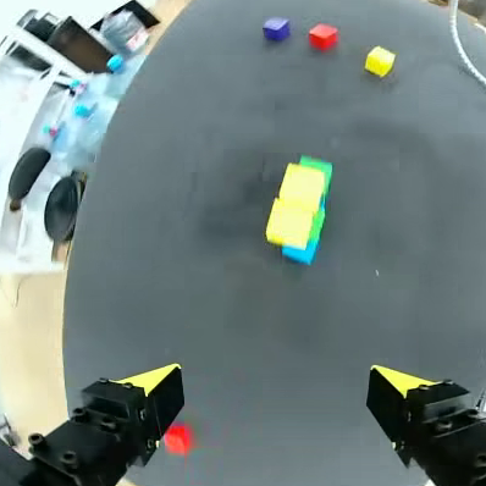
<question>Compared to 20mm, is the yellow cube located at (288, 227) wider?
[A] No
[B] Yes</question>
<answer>[B] Yes</answer>
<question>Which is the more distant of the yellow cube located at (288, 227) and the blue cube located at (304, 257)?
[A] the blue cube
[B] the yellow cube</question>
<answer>[A] the blue cube</answer>
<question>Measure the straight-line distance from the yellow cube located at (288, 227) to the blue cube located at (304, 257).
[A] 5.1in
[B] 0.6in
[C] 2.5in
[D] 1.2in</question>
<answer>[C] 2.5in</answer>
